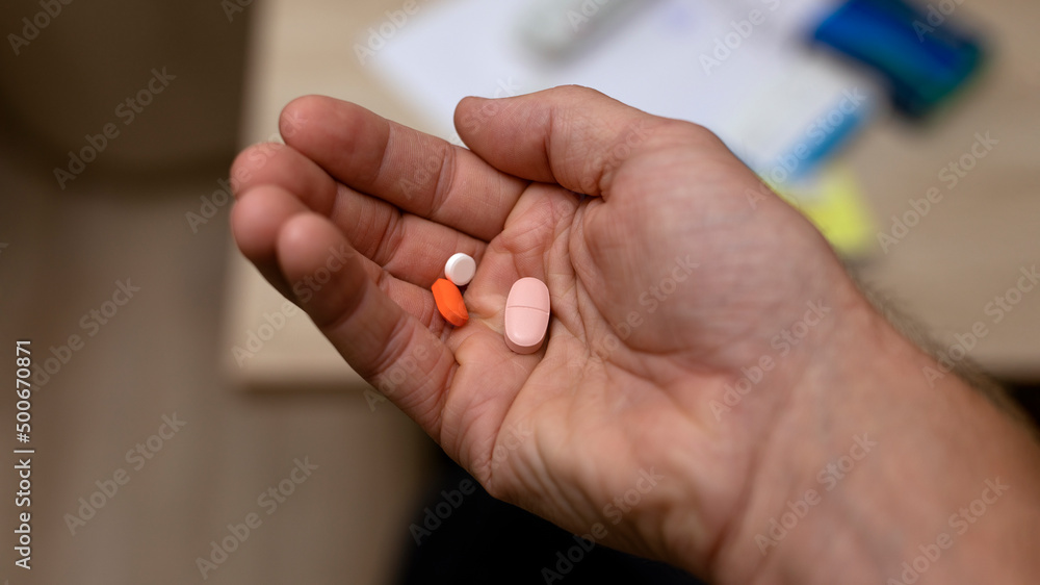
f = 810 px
**the pink oblong pill at (526,315) how wide
(Unit: cm) Answer in JSON.**
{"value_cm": 1.1}

**Determine the length of the pink oblong pill at (526,315). (Unit: cm) Answer in JSON.**
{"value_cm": 1.9}

**i need the depth for the pink oblong pill at (526,315)
(Unit: cm) Answer in JSON.**
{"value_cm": 20.1}

